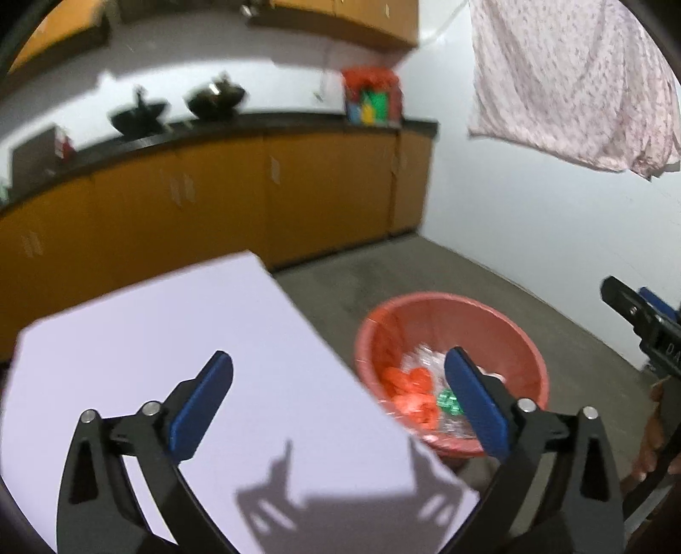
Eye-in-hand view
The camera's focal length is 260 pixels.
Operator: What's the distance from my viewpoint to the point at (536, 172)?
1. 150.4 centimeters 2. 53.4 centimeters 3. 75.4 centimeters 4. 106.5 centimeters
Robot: 4
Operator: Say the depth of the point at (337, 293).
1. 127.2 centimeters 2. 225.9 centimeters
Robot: 1
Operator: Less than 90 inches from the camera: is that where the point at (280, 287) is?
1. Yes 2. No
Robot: 1
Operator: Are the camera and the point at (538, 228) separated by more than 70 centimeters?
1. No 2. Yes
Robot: 2
